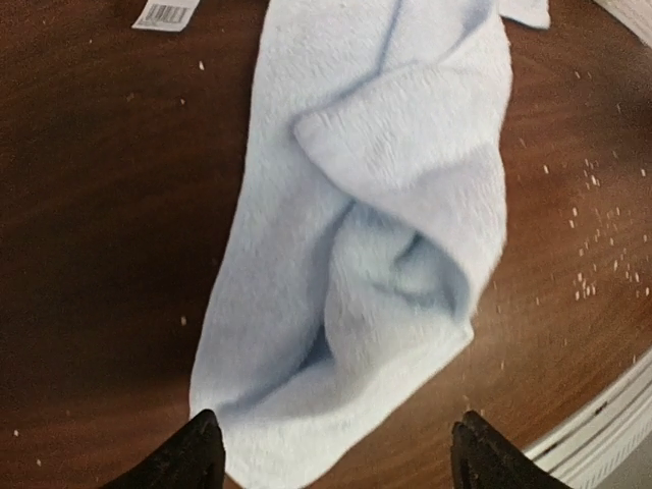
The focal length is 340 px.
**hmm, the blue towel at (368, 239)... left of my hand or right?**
Right

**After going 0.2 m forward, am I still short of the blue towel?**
No

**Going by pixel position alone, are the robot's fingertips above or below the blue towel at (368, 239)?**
Below

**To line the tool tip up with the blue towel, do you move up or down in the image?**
Up

